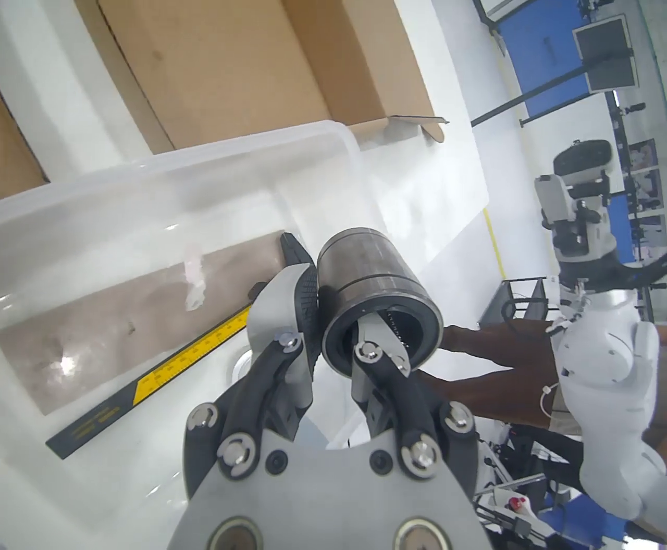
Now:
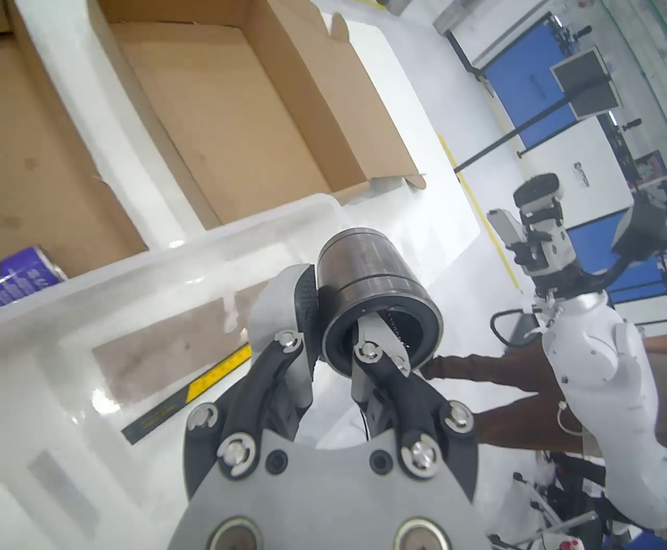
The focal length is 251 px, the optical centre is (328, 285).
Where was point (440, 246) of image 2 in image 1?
[449, 214]
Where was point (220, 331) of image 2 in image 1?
[179, 309]
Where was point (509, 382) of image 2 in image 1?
[485, 355]
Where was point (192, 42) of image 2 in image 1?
out of view
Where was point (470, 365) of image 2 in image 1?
[450, 337]
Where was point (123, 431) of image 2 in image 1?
[48, 443]
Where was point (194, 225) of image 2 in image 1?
[140, 155]
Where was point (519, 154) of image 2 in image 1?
[521, 122]
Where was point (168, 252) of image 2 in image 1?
[70, 190]
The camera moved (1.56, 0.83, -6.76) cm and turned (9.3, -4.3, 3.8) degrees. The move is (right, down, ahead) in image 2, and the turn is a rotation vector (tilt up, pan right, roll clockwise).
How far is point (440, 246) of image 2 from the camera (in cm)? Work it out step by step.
In image 1: (449, 214)
Lens distortion: small
With the camera's turn undone = (449, 214) rotated by (-9.3, 4.3, -3.8) degrees = (465, 246)
Parallax in x = 465 − 440 = 25 px
Pixels from centre = 465 − 328 = 137 px
Depth = (focal length × move right − pixels from centre × move ahead) / parallax = (251 × 1.56 − 137 × (-6.76)) / 25 = (391.56 − (-926.12)) / 25 = 1317.68 / 25 = 52.7 cm
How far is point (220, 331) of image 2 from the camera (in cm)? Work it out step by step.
In image 1: (179, 309)
Lens distortion: small
With the camera's turn undone = (179, 309) rotated by (-9.3, 4.3, -3.8) degrees = (202, 359)
Parallax in y = 359 − 331 = 28 px
Pixels from centre = 359 − 285 = 74 px
Depth = (focal length × move down − pixels from centre × move ahead) / parallax = (251 × 0.83 − 74 × (-6.76)) / 28 = (208.33 − (-500.24)) / 28 = 708.57 / 28 = 25.3 cm
